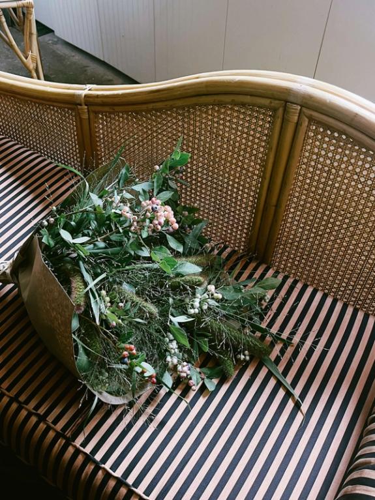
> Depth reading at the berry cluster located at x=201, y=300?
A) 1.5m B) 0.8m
A)
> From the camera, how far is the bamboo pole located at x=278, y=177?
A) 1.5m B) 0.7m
A)
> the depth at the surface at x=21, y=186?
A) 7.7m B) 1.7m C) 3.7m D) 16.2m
B)
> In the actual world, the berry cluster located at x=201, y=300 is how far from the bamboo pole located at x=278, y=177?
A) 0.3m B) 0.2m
A)
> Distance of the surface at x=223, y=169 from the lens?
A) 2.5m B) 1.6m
B)
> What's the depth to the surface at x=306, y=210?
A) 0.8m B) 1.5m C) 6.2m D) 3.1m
B)
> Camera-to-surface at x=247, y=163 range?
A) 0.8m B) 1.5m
B)
